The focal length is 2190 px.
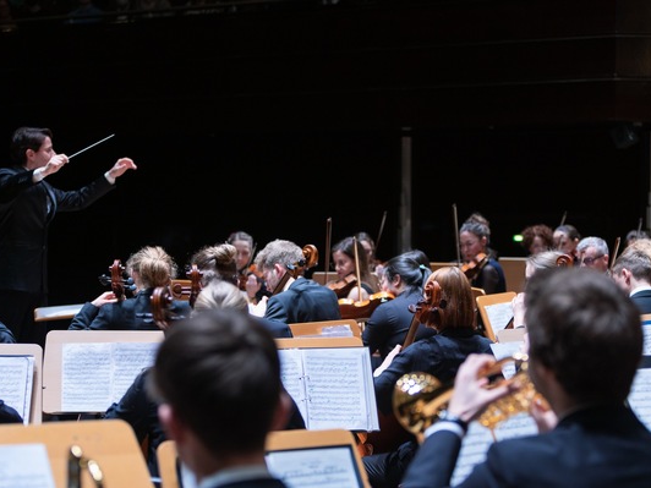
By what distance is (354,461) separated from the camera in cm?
548

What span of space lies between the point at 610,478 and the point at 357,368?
485cm

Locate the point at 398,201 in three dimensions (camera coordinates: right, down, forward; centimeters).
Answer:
(71, -42, 2134)

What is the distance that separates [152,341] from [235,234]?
8.17 m

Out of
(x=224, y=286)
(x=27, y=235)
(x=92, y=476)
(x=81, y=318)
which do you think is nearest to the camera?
(x=92, y=476)

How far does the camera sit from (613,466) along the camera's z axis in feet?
12.6

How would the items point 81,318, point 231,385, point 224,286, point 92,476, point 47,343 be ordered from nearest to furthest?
point 231,385, point 92,476, point 224,286, point 47,343, point 81,318

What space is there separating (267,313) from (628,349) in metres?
7.80

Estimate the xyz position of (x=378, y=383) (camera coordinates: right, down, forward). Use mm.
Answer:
(214, 562, 8835)

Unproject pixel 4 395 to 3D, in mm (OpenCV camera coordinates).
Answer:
(-1119, 529, 7645)

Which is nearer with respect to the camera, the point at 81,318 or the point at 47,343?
the point at 47,343

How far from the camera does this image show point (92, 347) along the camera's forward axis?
874 cm

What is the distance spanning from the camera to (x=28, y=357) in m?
7.76

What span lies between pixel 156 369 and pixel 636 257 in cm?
791

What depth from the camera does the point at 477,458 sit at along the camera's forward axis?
5930mm

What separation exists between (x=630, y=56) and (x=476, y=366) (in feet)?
45.9

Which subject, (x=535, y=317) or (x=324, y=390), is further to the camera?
(x=324, y=390)

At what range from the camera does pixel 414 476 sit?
13.4 feet

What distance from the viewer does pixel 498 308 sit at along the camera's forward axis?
38.0 ft

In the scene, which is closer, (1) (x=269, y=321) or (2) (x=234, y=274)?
(1) (x=269, y=321)

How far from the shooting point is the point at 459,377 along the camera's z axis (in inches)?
165

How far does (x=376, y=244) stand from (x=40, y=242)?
763 centimetres

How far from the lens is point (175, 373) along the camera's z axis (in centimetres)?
358
